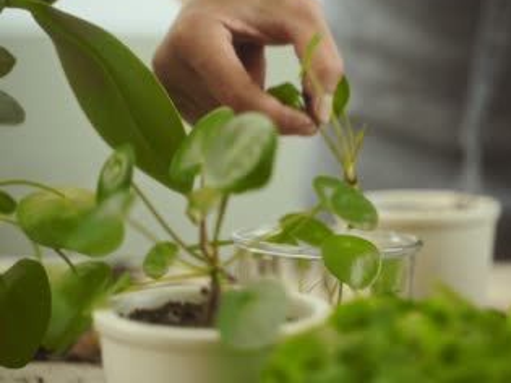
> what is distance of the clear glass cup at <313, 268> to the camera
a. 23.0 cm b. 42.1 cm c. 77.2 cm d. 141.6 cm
c
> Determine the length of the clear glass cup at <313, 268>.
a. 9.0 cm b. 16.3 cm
a
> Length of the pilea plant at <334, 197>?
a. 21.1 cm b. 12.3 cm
b
